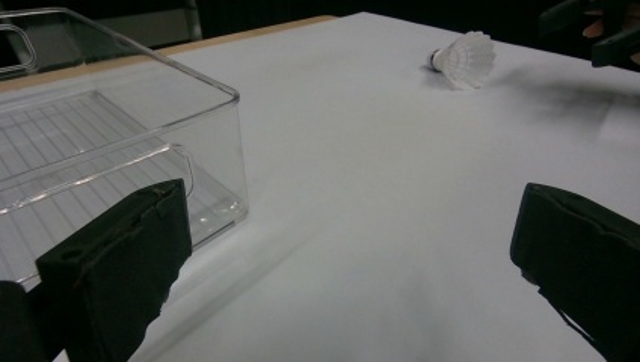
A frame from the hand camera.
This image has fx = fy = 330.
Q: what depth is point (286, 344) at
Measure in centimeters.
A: 14.5
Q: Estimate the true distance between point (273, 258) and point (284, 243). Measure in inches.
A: 0.5
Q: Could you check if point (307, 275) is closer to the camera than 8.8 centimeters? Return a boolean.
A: False
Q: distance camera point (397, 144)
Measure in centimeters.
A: 28.0
